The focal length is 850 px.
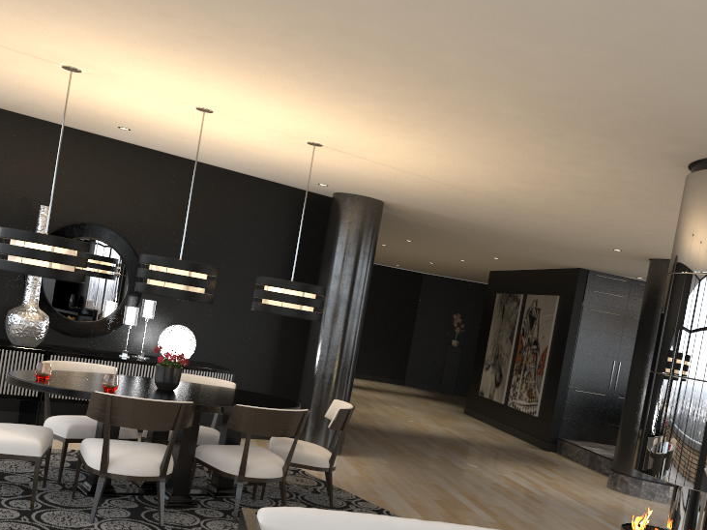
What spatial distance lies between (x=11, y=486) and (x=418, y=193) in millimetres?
4377

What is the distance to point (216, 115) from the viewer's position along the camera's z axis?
6.27m

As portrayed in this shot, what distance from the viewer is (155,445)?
18.4ft

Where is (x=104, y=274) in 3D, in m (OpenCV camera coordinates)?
(-2.33, 0.10, 8.21)

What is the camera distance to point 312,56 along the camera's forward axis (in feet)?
14.3

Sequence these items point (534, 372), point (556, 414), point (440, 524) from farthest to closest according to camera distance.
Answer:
point (534, 372) → point (556, 414) → point (440, 524)

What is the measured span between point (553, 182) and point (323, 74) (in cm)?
241

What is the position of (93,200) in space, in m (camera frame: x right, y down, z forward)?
(-2.39, -0.58, 8.14)

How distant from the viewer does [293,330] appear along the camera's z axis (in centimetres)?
936

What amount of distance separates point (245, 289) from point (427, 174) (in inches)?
111

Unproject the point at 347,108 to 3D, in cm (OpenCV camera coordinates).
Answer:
(-3, -94, 531)

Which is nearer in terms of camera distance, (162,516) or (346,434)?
(162,516)

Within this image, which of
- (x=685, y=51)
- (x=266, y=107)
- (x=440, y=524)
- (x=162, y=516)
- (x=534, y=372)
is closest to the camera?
(x=440, y=524)

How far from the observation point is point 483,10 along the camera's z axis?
332 centimetres

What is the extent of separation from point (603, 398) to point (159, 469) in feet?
28.4

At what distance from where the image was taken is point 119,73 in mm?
5546

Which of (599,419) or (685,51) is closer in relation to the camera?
(685,51)

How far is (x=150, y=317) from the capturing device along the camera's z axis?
8.21m

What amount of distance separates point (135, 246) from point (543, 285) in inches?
285

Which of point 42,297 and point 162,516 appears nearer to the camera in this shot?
point 162,516

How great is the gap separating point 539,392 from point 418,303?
7753mm

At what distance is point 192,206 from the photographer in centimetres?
868

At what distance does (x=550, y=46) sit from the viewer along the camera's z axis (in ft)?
11.7
